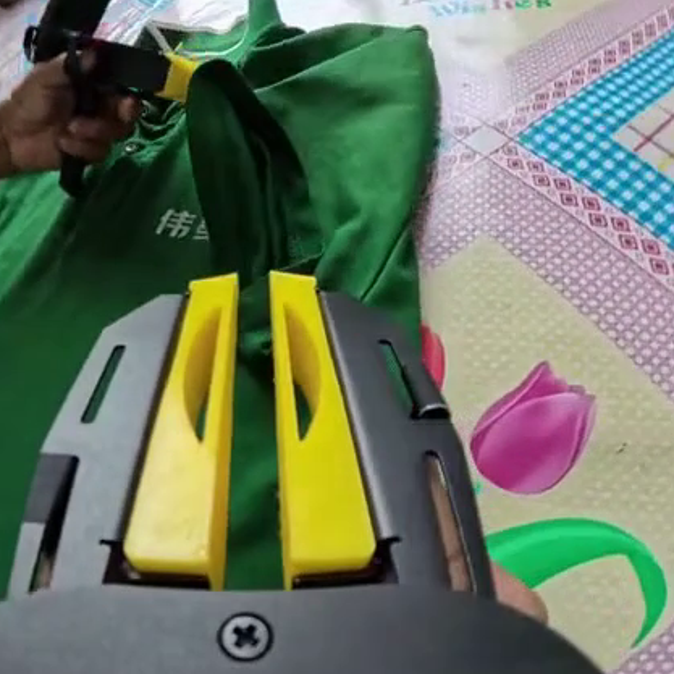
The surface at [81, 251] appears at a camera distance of 0.329 m.
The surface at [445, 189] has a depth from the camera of 0.247 m.
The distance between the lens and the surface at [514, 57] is 0.281 m.
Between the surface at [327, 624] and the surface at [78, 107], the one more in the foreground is the surface at [327, 624].
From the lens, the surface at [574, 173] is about 0.227 m away.
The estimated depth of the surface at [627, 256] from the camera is 0.198 m.
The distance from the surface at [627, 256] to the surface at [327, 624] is 0.216 m.
